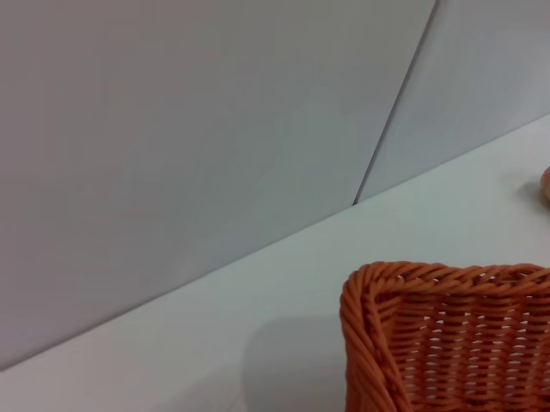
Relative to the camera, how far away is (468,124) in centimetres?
47.9

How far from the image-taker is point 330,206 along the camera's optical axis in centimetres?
39.8

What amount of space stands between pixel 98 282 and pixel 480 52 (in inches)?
12.55

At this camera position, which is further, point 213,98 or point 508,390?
point 508,390

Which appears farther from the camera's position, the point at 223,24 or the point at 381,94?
the point at 381,94

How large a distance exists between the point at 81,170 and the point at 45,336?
0.360 feet

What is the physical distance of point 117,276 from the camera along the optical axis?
0.28 m

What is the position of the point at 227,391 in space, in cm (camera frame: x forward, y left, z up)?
(28.4, 2.3, -9.9)

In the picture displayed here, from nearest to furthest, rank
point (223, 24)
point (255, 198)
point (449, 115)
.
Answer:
point (223, 24)
point (255, 198)
point (449, 115)

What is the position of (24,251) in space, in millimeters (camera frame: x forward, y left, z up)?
(231, 107, -19)

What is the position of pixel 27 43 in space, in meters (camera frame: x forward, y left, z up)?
(0.172, 0.079, 0.054)

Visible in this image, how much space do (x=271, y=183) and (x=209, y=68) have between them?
108mm

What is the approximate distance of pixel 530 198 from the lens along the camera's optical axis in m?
0.49

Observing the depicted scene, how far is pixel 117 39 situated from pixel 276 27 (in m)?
0.08

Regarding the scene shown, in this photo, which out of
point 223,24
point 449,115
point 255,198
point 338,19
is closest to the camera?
point 223,24

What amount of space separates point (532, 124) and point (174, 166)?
0.50 meters

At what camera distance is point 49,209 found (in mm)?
224

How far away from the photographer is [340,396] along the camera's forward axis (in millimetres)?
296

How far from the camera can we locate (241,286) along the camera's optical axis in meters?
0.34

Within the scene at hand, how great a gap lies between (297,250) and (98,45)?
221 mm

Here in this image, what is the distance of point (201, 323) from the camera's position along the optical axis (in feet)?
1.02

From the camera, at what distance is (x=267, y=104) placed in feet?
0.89
